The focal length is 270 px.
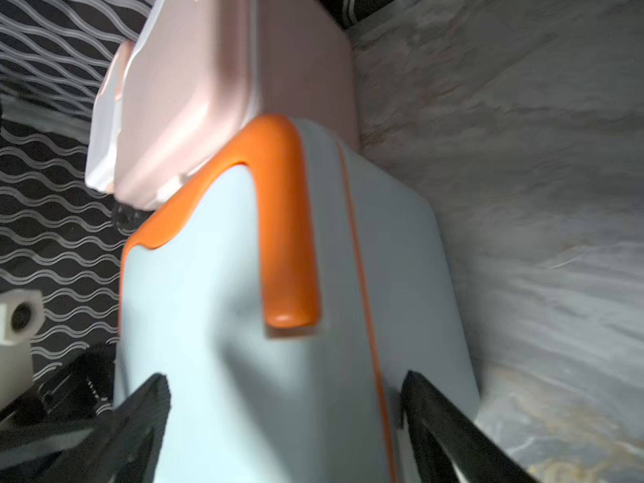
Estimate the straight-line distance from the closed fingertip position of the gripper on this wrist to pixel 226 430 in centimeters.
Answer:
2.8

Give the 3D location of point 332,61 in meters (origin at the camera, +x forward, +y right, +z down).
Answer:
(0.224, 0.007, -0.139)

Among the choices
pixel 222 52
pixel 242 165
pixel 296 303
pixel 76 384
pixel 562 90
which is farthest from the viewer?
pixel 76 384

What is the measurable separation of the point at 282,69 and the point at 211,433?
0.18 m

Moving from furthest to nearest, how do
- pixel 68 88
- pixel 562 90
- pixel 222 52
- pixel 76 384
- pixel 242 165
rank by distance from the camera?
pixel 68 88 → pixel 76 384 → pixel 562 90 → pixel 222 52 → pixel 242 165

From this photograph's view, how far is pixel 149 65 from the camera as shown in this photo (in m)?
0.21

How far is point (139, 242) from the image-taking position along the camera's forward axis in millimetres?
177

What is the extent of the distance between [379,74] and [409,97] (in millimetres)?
41

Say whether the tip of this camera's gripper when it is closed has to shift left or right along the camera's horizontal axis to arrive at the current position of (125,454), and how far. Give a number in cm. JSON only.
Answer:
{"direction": "left", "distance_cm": 4.0}

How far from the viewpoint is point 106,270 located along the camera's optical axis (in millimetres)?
645

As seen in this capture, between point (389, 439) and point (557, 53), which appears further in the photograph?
point (557, 53)

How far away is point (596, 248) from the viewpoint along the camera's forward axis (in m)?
0.16

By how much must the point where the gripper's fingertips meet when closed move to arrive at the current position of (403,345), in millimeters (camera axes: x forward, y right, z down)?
(20, 44, -10)

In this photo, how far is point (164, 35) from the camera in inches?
7.51

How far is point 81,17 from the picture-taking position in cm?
30.3

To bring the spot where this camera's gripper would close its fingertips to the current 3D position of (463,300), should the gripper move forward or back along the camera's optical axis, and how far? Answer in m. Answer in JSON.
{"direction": "forward", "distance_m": 0.097}

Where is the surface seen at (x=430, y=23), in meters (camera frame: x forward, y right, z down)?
(0.224, 0.084, -0.161)

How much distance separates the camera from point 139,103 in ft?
0.72

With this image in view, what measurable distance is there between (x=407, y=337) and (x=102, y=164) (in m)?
0.41

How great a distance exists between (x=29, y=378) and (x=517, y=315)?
0.36m

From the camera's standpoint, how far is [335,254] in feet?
0.31

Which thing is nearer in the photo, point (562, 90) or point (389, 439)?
point (389, 439)

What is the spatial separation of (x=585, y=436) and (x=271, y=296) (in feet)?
0.58

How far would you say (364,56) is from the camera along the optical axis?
0.26m

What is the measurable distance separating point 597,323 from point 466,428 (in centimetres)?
13.1

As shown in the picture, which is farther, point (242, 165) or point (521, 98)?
point (521, 98)

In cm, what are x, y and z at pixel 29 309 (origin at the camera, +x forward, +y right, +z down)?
(19.5, -24.3, 5.3)
